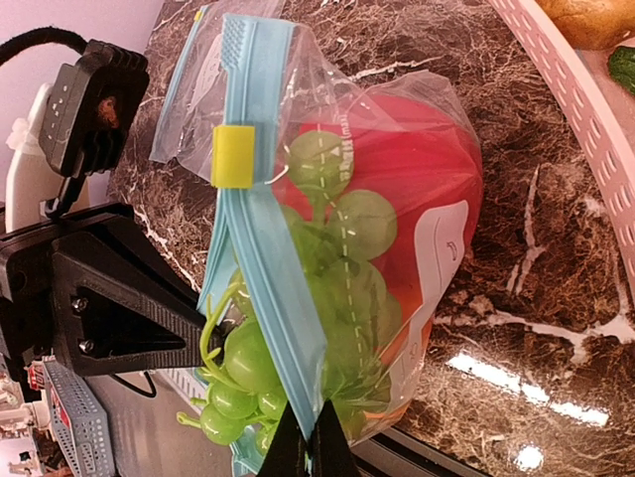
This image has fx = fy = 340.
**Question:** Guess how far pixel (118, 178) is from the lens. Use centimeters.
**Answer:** The z-distance from the camera to pixel (118, 178) is 50.0 cm.

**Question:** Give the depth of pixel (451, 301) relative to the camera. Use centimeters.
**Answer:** Pixel (451, 301) lies at roughly 18.3 cm from the camera.

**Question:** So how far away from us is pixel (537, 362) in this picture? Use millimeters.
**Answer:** Pixel (537, 362) sits 149 mm from the camera.

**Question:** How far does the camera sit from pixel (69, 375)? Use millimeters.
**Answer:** Looking through the camera, pixel (69, 375) is about 597 mm away.

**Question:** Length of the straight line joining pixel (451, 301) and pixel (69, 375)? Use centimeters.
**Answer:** The distance of pixel (451, 301) from pixel (69, 375) is about 79.4 cm.

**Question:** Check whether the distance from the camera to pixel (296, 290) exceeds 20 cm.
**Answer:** no

